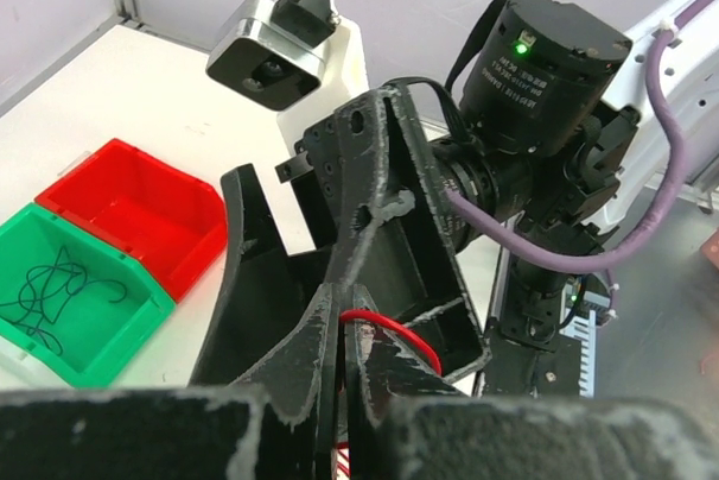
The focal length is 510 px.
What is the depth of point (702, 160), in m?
0.792
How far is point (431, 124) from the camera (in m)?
0.841
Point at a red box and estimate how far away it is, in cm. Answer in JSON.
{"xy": [126, 196], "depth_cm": 64.2}
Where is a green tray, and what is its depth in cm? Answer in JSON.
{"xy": [67, 297], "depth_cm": 55.1}
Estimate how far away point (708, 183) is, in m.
0.808
